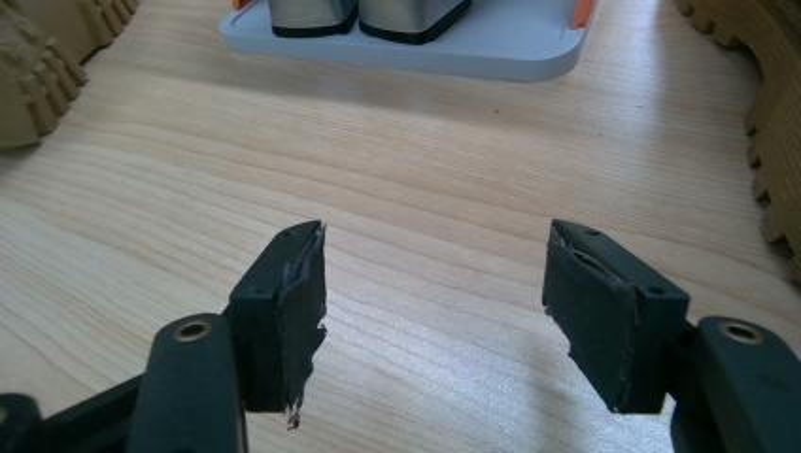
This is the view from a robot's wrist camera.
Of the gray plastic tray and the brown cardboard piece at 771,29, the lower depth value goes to the brown cardboard piece.
